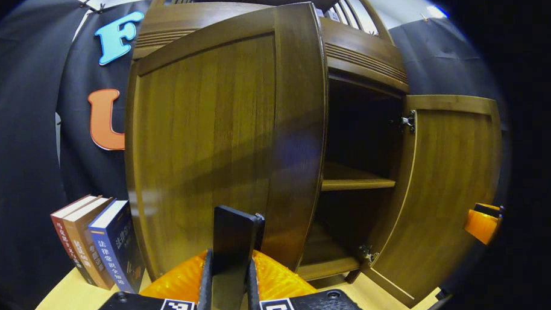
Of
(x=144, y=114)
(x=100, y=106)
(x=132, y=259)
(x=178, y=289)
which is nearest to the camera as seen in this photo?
(x=178, y=289)

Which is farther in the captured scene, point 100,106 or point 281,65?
point 100,106

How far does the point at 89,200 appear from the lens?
27.7 cm

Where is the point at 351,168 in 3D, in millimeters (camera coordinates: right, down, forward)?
(209, 39, 500)

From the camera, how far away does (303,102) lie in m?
0.124

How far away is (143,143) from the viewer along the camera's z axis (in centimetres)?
21.1

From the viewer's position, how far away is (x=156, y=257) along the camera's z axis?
246mm

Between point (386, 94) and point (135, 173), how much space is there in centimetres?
47.8

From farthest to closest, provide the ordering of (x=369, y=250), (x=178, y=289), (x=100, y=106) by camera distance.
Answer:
(x=100, y=106) > (x=369, y=250) > (x=178, y=289)

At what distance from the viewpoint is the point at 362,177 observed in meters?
0.390

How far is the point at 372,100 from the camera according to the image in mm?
406

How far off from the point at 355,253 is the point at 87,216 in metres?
0.675

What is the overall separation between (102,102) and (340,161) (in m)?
0.875

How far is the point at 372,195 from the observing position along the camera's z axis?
44.3 centimetres

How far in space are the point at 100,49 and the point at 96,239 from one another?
831mm

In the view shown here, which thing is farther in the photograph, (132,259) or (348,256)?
(348,256)

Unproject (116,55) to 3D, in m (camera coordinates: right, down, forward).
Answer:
(-0.592, -0.483, 0.473)

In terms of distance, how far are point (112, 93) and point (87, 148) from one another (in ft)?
0.859

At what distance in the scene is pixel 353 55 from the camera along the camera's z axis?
288mm

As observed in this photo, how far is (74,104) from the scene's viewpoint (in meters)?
0.404

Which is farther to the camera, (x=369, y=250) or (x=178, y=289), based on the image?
(x=369, y=250)

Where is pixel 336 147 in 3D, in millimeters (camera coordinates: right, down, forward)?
(198, -29, 605)

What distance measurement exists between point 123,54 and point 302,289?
0.904 meters
